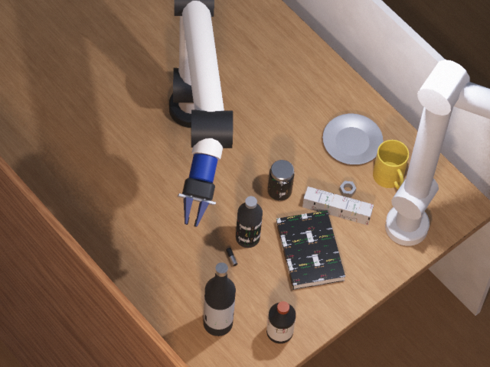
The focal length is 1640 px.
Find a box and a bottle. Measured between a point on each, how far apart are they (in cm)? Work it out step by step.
Box: at (338, 206), depth ≈ 434.0 cm
Bottle: at (281, 323), depth ≈ 409.3 cm
Offset in the image plane ≈ 32.7 cm
Depth offset = 434.0 − 409.3 = 24.7 cm
Straight-line distance = √(offset in the image plane² + depth offset²) = √(32.7² + 24.7²) = 41.0 cm
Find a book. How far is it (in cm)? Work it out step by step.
Location: (310, 249)
Opposite edges: (285, 256), (336, 243)
Size in pixels = √((336 − 285)² + (256 − 243)²) = 53 px
Physical size ≈ 14.1 cm
Depth = focal length × physical size / size in pixels = 1640 × 14.1 / 53 = 436.3 cm
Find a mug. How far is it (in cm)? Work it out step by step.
Location: (390, 164)
Opposite edges: (385, 187), (395, 140)
Size in pixels = √((395 − 385)² + (187 − 140)²) = 48 px
Physical size ≈ 13.2 cm
Depth = focal length × physical size / size in pixels = 1640 × 13.2 / 48 = 451.0 cm
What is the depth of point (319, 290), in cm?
426.5
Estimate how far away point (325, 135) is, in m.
4.490
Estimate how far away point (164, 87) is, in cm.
456.7
